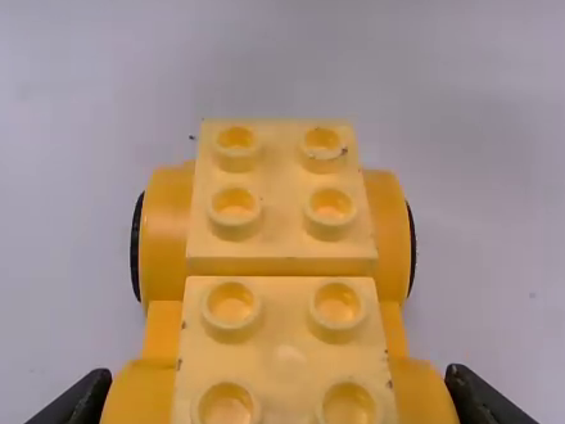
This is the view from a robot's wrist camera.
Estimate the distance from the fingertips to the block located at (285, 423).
About 25 millimetres straight-line.

